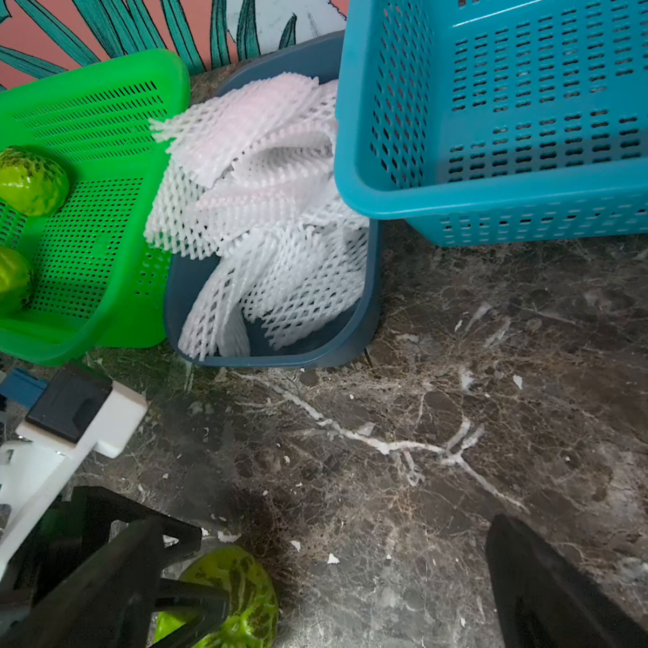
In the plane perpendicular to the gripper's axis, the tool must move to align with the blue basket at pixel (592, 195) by 110 millimeters to the right and 69 millimeters up.
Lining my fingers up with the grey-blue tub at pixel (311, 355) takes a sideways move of 6 millimeters to the left.
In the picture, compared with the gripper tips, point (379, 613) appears lower.
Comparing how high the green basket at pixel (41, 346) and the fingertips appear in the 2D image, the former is higher.
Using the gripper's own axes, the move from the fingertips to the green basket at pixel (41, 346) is 208 millimeters to the left, 41 millimeters down and 173 millimeters forward.
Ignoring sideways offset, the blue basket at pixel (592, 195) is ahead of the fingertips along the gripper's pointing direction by 93 millimeters.
